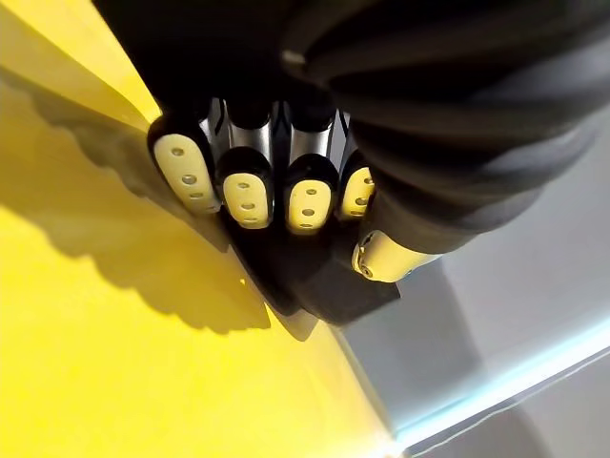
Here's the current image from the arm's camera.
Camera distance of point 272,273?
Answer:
about 112 millimeters
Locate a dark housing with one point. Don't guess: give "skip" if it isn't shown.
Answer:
315,277
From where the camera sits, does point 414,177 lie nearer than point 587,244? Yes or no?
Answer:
yes
